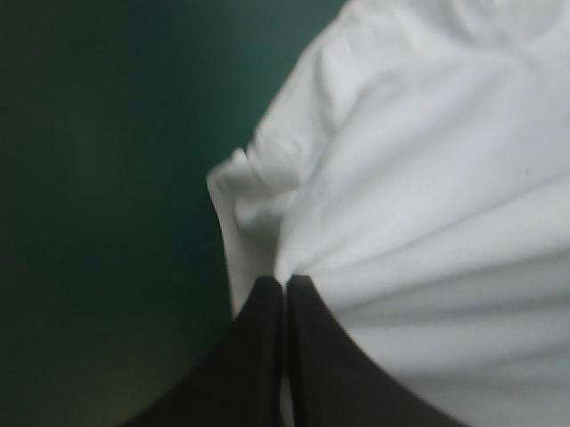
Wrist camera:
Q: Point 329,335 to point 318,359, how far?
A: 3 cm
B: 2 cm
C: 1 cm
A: C
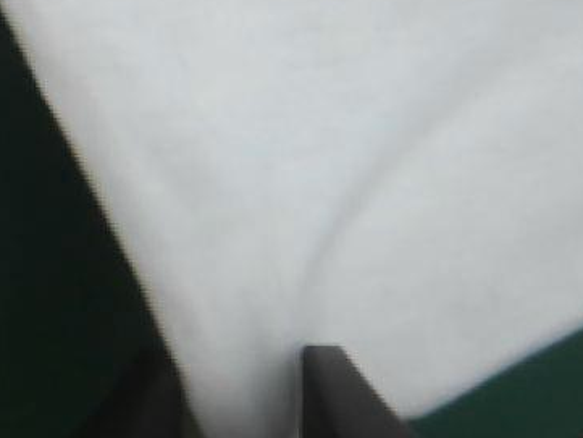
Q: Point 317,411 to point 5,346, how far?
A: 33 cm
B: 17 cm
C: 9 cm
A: C
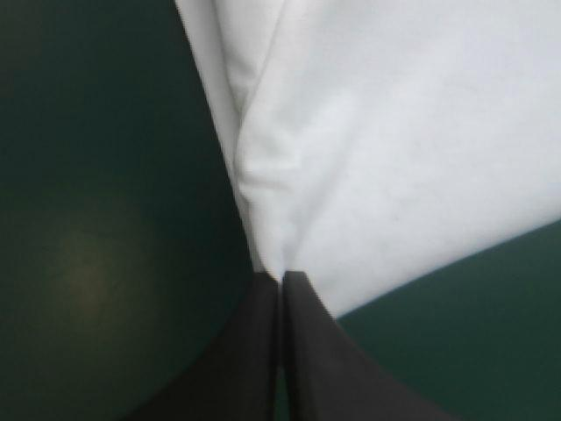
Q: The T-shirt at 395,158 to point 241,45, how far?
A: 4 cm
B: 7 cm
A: B
